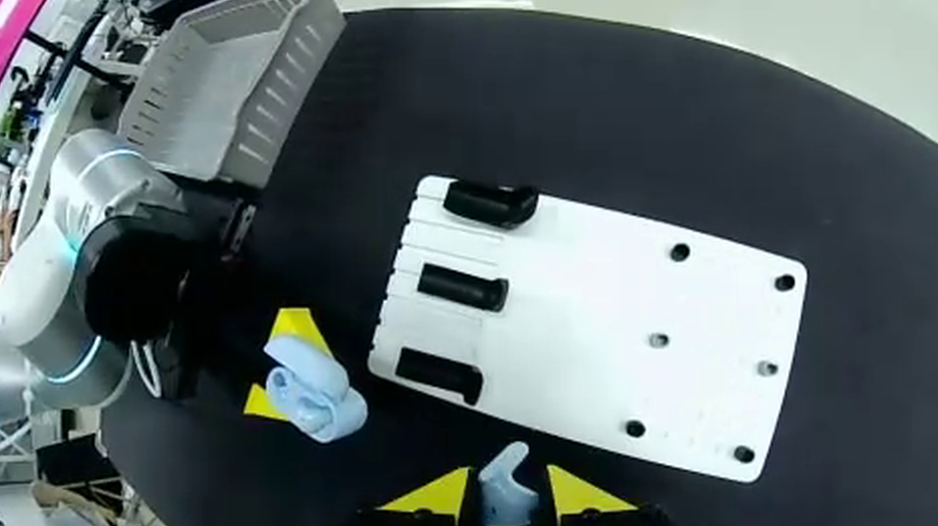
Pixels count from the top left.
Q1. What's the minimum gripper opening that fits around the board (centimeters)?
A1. 15.8

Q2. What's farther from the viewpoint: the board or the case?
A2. board

